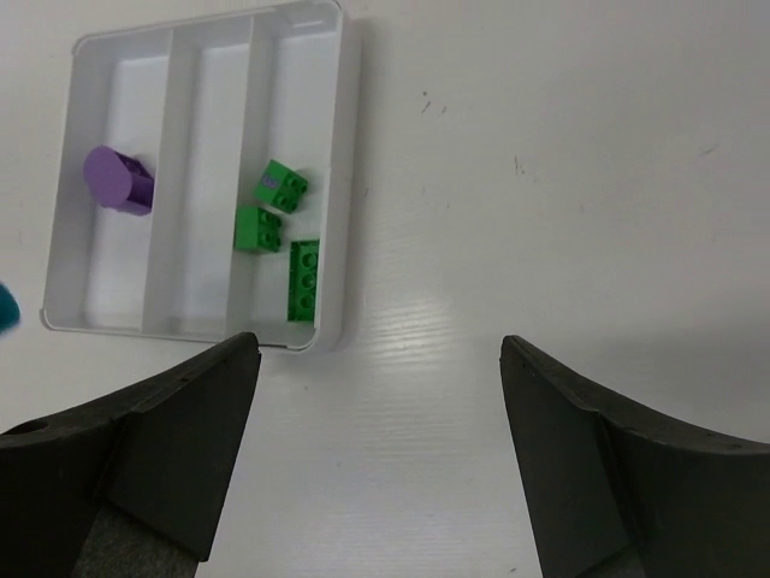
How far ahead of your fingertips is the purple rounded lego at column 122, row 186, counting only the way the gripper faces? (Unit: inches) 9.4
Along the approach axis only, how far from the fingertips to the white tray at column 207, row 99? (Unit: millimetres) 315
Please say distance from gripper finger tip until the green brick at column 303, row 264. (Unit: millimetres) 228
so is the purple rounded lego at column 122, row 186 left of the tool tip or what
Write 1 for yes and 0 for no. 1
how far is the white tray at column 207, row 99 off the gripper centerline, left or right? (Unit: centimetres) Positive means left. 16.5
